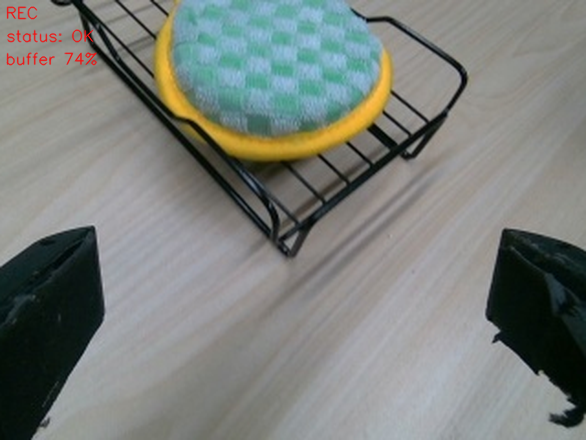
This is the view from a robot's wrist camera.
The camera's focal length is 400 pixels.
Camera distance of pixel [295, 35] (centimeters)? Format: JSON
{"estimate_cm": 19.3}
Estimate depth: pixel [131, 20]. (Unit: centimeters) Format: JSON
{"estimate_cm": 27.1}
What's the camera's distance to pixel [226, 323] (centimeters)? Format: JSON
{"estimate_cm": 18.6}
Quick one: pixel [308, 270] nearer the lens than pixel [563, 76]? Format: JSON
{"estimate": true}
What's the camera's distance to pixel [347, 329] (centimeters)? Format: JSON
{"estimate_cm": 19.7}
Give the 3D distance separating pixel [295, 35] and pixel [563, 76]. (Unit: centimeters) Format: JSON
{"estimate_cm": 26.1}
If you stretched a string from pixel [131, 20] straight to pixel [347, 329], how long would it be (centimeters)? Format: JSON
{"estimate_cm": 25.2}
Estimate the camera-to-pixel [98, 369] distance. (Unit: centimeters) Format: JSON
{"estimate_cm": 16.5}
